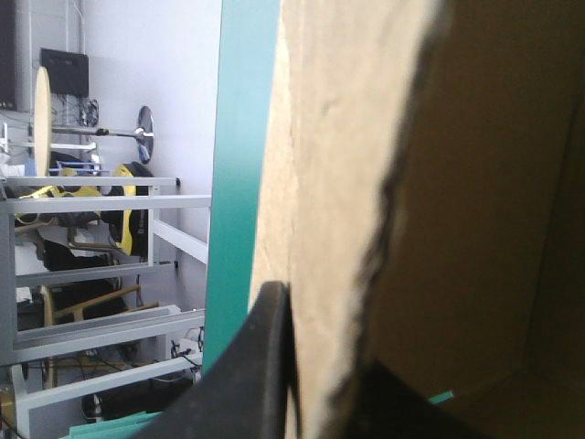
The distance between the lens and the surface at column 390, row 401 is 2.6in.
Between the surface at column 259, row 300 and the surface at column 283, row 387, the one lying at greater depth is the surface at column 259, row 300.
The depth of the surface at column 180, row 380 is 85.3in.
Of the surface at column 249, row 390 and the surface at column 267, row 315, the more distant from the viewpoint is the surface at column 267, row 315.
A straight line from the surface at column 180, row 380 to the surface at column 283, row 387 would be 90.8in long.
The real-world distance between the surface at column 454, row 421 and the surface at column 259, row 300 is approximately 2.1in.
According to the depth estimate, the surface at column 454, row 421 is 2.4in from the camera.
